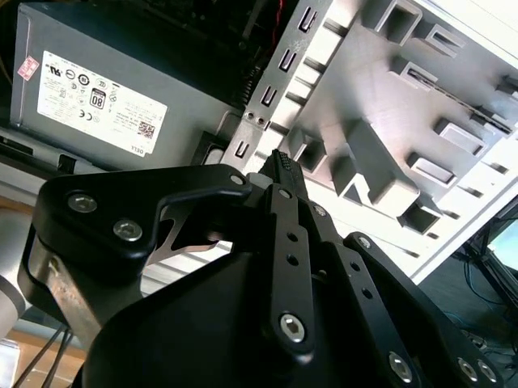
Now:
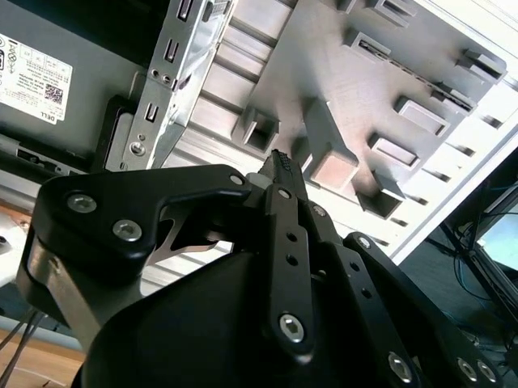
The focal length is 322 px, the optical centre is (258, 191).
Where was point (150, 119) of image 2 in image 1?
[240, 155]
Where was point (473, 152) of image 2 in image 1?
[506, 170]
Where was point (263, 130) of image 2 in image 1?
[309, 150]
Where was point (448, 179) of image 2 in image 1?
[481, 194]
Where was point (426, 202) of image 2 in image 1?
[457, 216]
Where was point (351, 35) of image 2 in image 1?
[399, 63]
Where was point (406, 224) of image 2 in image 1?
[437, 237]
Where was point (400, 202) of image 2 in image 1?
[437, 218]
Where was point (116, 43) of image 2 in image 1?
[207, 84]
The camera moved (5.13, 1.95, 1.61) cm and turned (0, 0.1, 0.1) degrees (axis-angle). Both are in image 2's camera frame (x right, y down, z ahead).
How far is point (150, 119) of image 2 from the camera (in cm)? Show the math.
Match in image 1: (240, 155)
Lens distortion: small
Corrected for the turn = (240, 155) rotated by (0, -0.1, -0.1) degrees = (239, 155)
Disparity in x = 239 - 150 = 89 px
Pixels from centre = 239 - 258 = -19 px
Depth = (focal length × move right - pixels from centre × move ahead) / disparity = (322 × 5.13 - (-19) × 1.61) / 89 = (1651.86 - (-30.59)) / 89 = 1682.45 / 89 = 18.9 cm
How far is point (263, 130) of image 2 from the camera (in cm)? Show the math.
Match in image 1: (309, 150)
Lens distortion: small
Corrected for the turn = (309, 150) rotated by (0, -0.1, -0.1) degrees = (308, 150)
Disparity in x = 308 - 263 = 45 px
Pixels from centre = 308 - 258 = 50 px
Depth = (focal length × move right - pixels from centre × move ahead) / disparity = (322 × 5.13 - 50 × 1.61) / 45 = (1651.86 - 80.5) / 45 = 1571.36 / 45 = 34.9 cm
